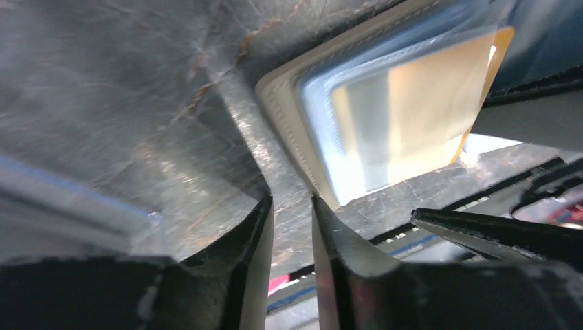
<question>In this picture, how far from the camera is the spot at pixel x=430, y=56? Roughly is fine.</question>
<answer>about 0.09 metres</answer>
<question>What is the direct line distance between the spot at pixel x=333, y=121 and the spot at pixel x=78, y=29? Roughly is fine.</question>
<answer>about 0.07 metres</answer>
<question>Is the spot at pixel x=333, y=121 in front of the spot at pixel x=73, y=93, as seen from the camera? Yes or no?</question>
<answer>no</answer>
